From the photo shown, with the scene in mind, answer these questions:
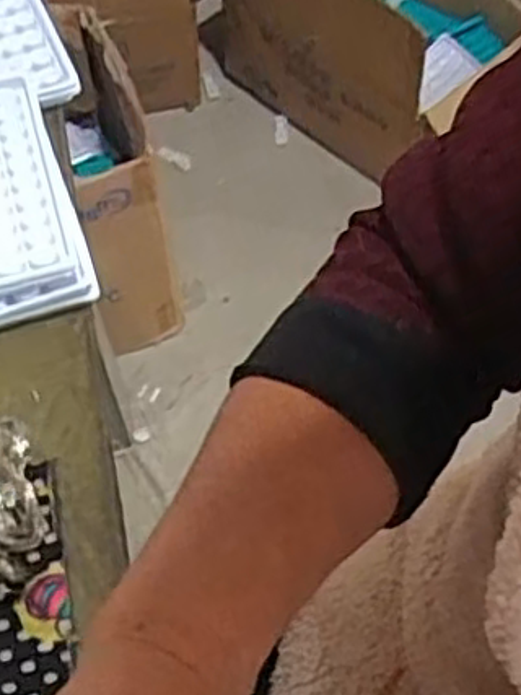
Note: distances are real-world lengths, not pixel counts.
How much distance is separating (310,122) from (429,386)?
46.24 inches

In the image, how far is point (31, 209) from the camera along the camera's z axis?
0.466 metres

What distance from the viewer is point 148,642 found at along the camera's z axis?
282 millimetres

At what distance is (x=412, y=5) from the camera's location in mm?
1502

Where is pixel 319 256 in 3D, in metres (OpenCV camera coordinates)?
(0.090, -0.132, 1.426)

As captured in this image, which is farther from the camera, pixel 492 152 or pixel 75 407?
pixel 75 407

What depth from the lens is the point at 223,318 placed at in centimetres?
134.8

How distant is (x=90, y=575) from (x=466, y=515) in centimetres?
18.3

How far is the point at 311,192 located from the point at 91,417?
1.061 m

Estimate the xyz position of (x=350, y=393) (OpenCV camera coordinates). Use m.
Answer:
(0.033, 0.017, 0.344)

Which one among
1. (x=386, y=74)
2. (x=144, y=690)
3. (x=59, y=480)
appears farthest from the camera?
(x=386, y=74)

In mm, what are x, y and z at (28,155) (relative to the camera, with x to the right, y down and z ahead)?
(-110, -91, 483)

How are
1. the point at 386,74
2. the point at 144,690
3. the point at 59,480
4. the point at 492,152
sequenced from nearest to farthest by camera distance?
the point at 144,690
the point at 492,152
the point at 59,480
the point at 386,74

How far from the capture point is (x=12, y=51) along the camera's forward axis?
0.552m

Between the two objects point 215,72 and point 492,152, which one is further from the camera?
point 215,72

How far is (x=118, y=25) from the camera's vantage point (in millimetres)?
1400

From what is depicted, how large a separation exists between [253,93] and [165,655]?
1.329m

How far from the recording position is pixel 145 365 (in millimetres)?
1289

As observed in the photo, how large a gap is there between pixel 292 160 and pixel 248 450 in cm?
119.8

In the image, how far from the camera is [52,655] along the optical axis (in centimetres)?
36.4

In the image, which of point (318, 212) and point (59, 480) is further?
point (318, 212)

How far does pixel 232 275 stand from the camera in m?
1.378

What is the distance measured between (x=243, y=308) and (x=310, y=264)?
123 mm
